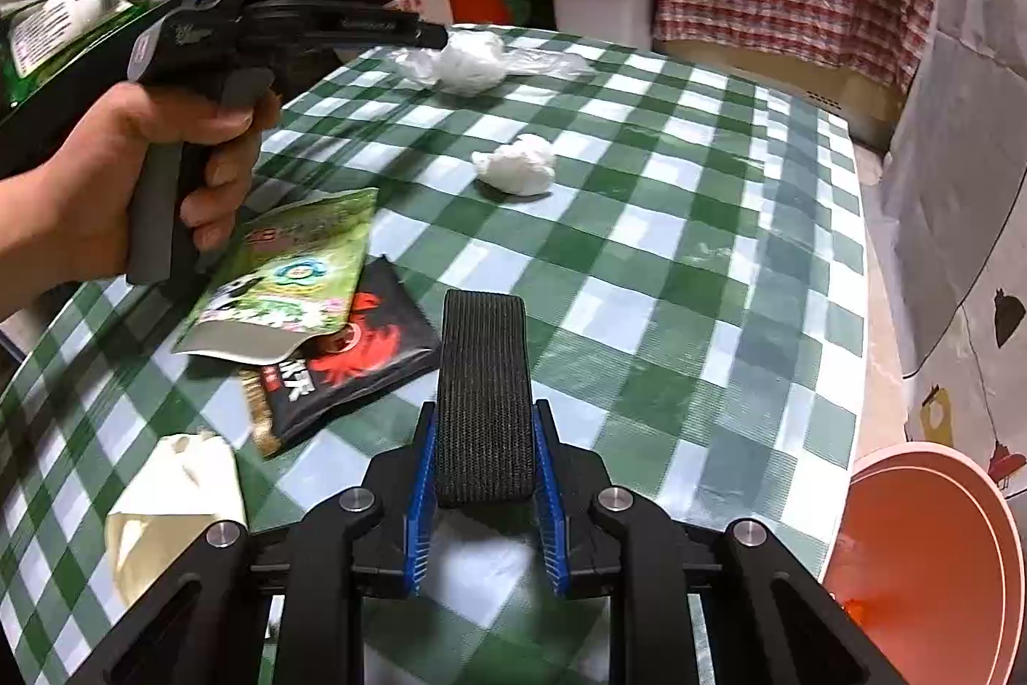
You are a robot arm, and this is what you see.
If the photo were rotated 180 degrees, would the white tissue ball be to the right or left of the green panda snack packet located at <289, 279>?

Left

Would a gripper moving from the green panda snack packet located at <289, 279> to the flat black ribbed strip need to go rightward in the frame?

Yes

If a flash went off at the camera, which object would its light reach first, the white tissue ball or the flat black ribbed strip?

The flat black ribbed strip

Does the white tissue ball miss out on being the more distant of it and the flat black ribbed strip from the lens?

No

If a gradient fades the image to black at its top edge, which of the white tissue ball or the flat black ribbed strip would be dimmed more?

The white tissue ball

